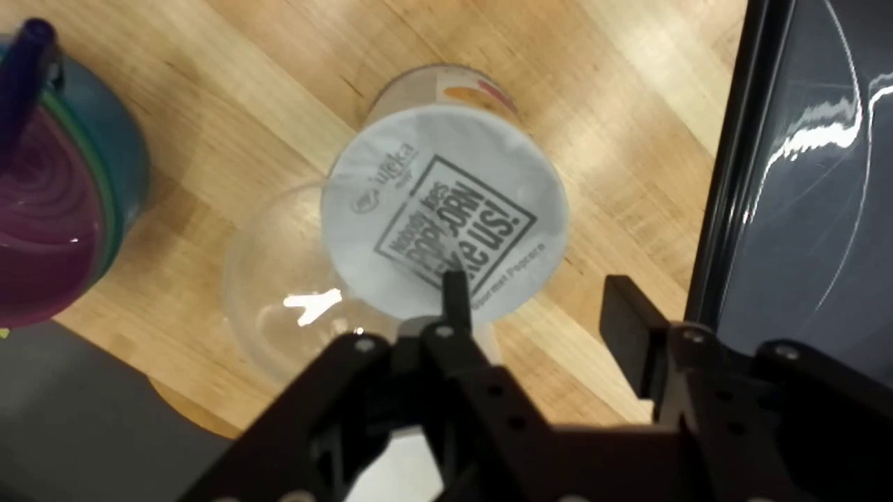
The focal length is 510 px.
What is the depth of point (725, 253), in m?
0.254
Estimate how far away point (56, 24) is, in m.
0.220
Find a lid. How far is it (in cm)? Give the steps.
Position in the image: (460, 183)
Edges: (323, 204), (567, 221)
Span in the image = √((567 − 323)² + (221 − 204)²) = 245 px
True span ≈ 7.4 cm
Depth = focal length × true span / span in the image = 510 × 7.4 / 245 = 15.4 cm
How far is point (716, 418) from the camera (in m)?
0.089
